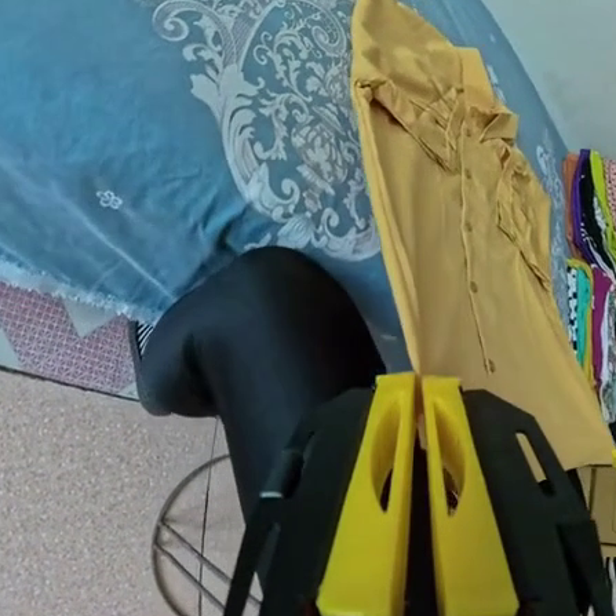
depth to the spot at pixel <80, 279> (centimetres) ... 42.1
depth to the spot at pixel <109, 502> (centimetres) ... 63.4
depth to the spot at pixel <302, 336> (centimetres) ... 30.1
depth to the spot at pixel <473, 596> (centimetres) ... 4.9
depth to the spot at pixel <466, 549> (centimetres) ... 5.8
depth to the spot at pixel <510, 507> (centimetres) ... 6.4
